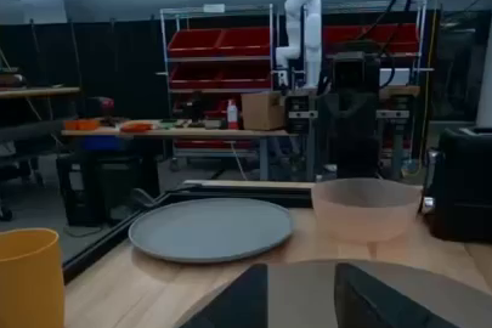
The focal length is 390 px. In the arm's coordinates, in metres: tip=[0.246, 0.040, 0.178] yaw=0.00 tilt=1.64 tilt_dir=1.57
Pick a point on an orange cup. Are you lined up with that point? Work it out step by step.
Orange cup: at (11, 260)
Going straight down, the gripper lands: below the image
Offset right in the image ≈ -0.241 m
Offset up in the image ≈ 0.217 m
Image right, in the arm's axes = (cos(yaw), sin(yaw)) = (cos(0.00), sin(0.00)) = (1.000, 0.000)
Image up, in the arm's axes = (-sin(yaw), cos(yaw)) = (0.000, 1.000)
Move = offset right × image right + offset up × image up = -0.241 × (1.000, 0.000) + 0.217 × (0.000, 1.000) = (-0.241, 0.217) m
Target = tip + move = (0.246, 0.040) + (-0.241, 0.217) = (0.005, 0.257) m
Length of the move = √((-0.241)² + 0.217²) = 0.324 m
Lined up (within 0.02 m)? 0.324 ≥ 0.02, so no
